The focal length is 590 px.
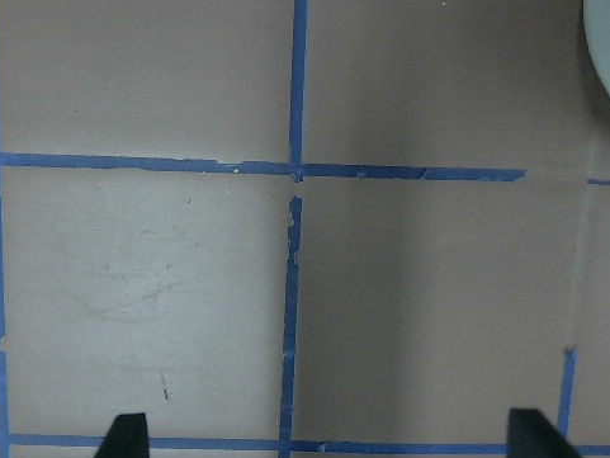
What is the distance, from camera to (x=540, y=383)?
0.52m

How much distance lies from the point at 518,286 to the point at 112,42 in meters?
0.38

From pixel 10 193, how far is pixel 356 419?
0.34 metres

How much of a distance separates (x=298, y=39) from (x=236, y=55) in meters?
0.05

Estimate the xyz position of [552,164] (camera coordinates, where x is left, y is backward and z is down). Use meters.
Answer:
(-0.198, -0.478, -0.052)

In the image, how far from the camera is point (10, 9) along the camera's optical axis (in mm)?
428

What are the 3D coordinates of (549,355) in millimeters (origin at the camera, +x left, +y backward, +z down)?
(-207, -510, 107)

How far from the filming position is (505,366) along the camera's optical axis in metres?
0.51

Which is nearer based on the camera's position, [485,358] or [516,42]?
[516,42]

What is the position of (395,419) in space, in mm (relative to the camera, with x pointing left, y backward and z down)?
(-77, -512, 163)

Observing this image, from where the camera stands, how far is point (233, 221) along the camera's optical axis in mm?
470

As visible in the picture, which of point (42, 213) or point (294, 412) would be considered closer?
point (42, 213)

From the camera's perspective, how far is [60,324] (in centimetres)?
47.7

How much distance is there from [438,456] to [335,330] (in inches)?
5.80

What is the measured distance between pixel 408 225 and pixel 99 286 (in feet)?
0.84

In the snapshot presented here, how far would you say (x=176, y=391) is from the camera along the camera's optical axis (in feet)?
1.62

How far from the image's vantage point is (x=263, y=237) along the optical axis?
1.555ft

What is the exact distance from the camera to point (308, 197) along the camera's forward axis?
0.47 metres

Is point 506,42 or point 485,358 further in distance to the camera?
point 485,358

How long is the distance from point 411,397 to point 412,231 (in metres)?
0.14

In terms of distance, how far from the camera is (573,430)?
1.723 feet
